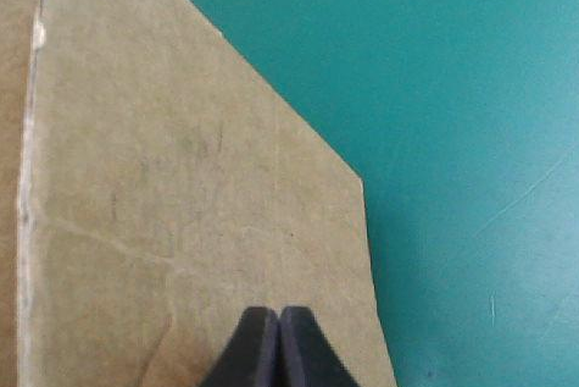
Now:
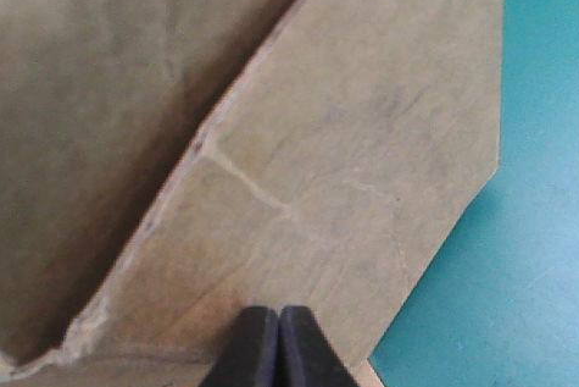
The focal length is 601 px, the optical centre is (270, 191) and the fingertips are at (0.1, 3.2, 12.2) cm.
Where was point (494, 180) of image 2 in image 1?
[367, 191]
